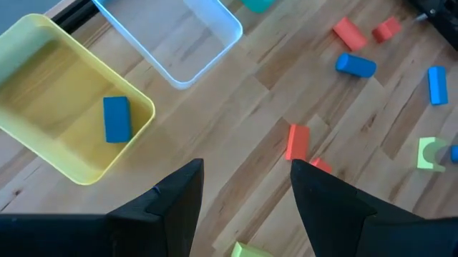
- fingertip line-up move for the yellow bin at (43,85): left: 10.6 in and up: 0.3 in
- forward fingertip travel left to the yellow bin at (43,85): 8.7 in
